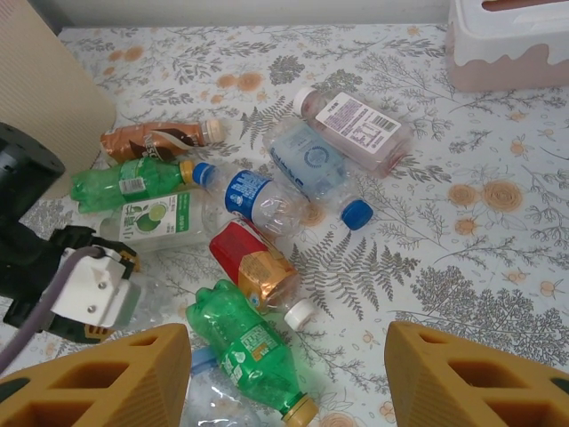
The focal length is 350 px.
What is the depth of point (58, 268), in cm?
30.9
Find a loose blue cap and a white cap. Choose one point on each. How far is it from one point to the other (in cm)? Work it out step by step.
Loose blue cap: pixel (357, 213), depth ≈ 37.4 cm
White cap: pixel (300, 313), depth ≈ 34.4 cm
Difference in the image plane ≈ 11.6 cm
Depth difference = 37.4 - 34.4 = 3.0 cm
Distance = √(difference in the image plane² + depth difference²) = √(11.6² + 3.0²) = 12.0 cm
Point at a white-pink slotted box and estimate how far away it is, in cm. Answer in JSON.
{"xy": [511, 40], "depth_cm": 37.3}
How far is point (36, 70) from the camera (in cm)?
43.7
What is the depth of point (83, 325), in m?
0.328
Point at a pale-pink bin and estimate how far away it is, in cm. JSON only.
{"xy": [44, 98], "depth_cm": 45.2}
